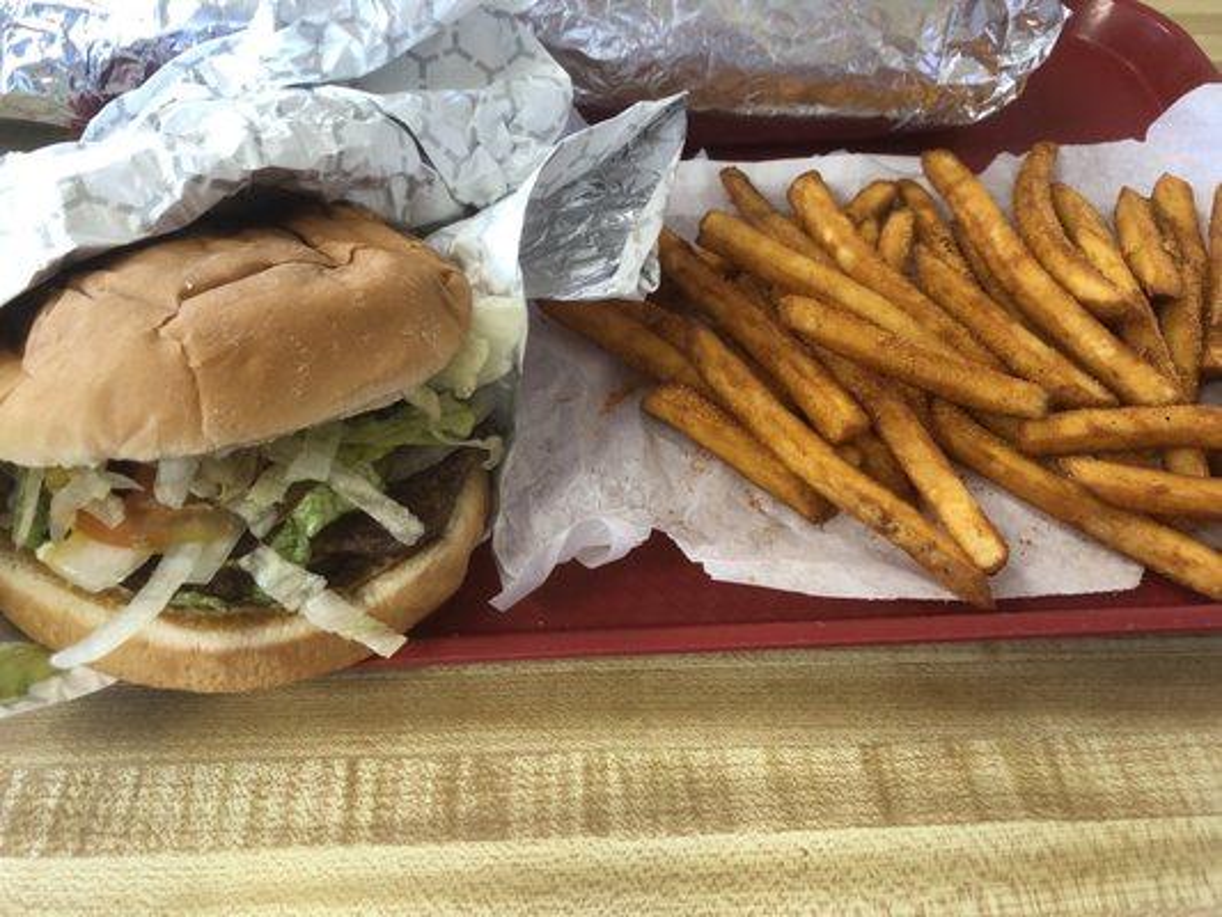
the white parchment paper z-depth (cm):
41
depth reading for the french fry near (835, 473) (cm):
39
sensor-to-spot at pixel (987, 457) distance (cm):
40
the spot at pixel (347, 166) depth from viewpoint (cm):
39
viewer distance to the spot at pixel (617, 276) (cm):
40
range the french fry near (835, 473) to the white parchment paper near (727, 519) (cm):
3
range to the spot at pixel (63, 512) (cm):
35
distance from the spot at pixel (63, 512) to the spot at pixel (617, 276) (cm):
13
